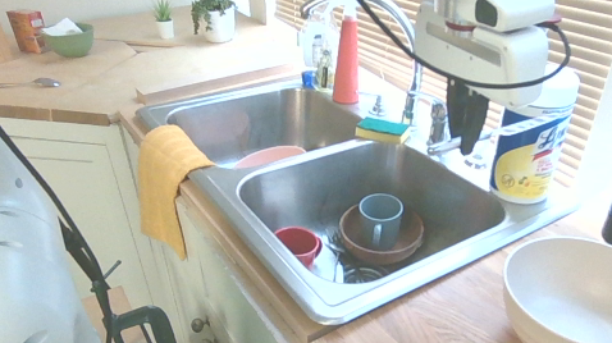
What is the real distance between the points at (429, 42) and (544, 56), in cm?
16.2
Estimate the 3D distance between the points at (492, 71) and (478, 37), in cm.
3.9
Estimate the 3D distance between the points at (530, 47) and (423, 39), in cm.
17.3
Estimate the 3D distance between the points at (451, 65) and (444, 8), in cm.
7.9
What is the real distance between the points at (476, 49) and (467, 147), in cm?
13.2
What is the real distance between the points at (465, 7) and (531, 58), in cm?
8.5
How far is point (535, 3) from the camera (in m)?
0.478
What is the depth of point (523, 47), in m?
0.487
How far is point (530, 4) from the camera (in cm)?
47.6
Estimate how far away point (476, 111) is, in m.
0.601
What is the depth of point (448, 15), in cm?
52.9
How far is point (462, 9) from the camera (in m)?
0.510
